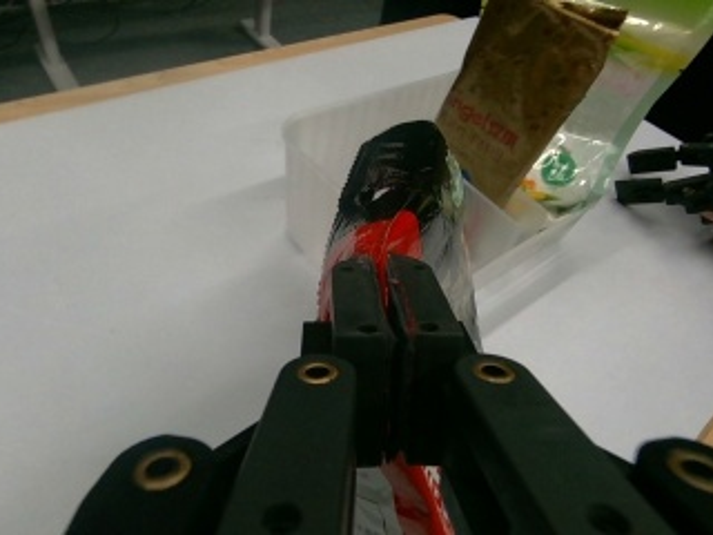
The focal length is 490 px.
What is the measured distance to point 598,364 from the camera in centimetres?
34.9

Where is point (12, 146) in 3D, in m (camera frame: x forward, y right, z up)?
(0.368, -0.274, 0.097)

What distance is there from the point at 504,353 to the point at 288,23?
6.602 feet

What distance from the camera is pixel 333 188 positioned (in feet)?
0.904

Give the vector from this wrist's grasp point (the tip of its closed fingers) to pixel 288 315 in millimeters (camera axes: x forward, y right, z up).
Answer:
(210, -49, -25)

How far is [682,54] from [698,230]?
22.2cm

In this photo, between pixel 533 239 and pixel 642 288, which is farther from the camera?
pixel 642 288

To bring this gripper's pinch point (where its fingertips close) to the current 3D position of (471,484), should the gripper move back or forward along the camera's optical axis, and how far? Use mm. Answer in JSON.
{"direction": "back", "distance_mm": 44}

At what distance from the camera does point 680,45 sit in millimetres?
315

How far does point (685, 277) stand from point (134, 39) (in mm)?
1887

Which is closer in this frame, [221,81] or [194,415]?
[194,415]

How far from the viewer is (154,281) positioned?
31.8 centimetres

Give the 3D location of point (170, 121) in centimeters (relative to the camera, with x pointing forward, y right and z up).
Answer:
(42.5, -16.7, 13.1)

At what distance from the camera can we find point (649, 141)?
56.8 centimetres

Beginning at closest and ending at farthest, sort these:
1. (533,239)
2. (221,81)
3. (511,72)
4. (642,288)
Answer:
(511,72) → (533,239) → (642,288) → (221,81)

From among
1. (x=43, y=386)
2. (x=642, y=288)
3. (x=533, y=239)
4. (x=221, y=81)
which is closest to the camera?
(x=43, y=386)

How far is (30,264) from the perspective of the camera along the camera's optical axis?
307 mm

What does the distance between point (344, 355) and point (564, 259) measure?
14.93 inches

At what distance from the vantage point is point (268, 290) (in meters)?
0.332

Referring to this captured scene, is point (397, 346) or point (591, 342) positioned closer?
point (397, 346)

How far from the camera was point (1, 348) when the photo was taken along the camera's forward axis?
0.269m

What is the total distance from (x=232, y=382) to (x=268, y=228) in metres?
0.129

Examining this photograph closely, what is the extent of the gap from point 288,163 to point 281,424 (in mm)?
264

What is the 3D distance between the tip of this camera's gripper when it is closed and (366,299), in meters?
0.025

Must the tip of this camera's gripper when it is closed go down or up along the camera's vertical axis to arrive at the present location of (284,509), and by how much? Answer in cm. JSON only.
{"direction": "down", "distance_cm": 1.7}

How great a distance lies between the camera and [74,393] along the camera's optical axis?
0.859 ft

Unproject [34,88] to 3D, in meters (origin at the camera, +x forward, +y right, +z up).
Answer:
(1.437, -0.999, 0.557)
